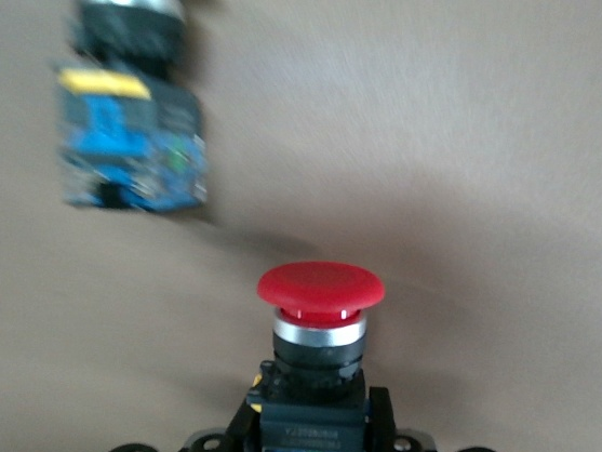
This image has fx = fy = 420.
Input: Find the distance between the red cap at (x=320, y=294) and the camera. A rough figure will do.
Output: 12 centimetres
